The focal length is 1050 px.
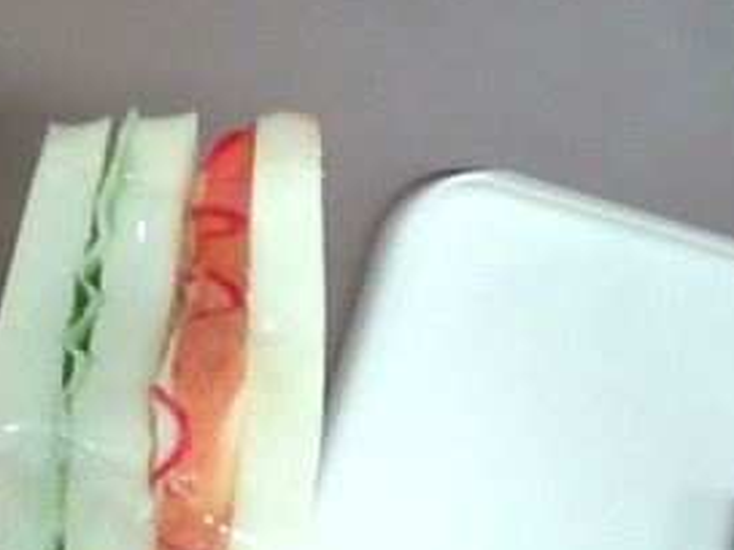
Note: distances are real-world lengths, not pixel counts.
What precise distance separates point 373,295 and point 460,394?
0.179 feet

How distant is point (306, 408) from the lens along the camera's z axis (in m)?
0.153

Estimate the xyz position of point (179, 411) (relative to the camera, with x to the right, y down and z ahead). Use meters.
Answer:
(-0.027, 0.019, 0.146)

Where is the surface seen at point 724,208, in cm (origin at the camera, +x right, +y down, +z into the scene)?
(13.9, -2.6, 42.5)

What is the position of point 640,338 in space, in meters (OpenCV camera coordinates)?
(0.108, 0.026, 0.429)

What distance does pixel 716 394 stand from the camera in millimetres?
439

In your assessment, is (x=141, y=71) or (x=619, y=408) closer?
(x=141, y=71)

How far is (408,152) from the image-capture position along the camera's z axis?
404 mm

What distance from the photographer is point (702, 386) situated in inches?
17.22

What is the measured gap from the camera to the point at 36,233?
0.166 m

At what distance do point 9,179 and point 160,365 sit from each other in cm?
26.3

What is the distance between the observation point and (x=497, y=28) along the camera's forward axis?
399 mm

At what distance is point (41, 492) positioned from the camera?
5.43 inches

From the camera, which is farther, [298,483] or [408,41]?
[408,41]

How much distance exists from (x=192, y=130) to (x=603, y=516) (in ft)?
1.033

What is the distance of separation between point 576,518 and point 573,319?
3.38 inches

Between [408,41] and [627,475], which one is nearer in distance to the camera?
[408,41]

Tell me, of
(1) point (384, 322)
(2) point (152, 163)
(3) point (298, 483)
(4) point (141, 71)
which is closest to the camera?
(3) point (298, 483)

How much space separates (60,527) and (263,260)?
54mm

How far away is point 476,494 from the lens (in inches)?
17.05

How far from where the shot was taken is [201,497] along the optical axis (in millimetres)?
140

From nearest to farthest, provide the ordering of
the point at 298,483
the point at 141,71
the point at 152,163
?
the point at 298,483
the point at 152,163
the point at 141,71

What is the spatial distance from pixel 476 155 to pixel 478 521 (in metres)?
0.151
